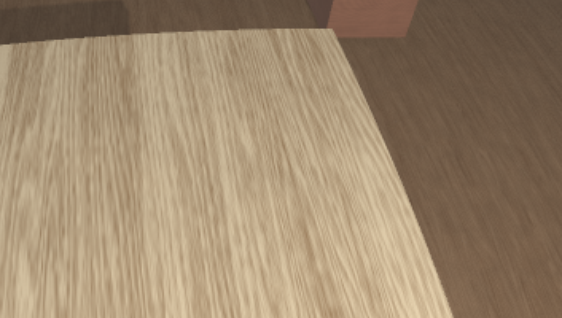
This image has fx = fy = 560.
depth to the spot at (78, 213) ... 473 millimetres
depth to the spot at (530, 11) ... 2103 millimetres
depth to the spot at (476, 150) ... 1516 millimetres
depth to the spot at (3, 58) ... 587 millimetres
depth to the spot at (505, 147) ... 1546 millimetres
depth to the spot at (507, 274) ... 1263 millimetres
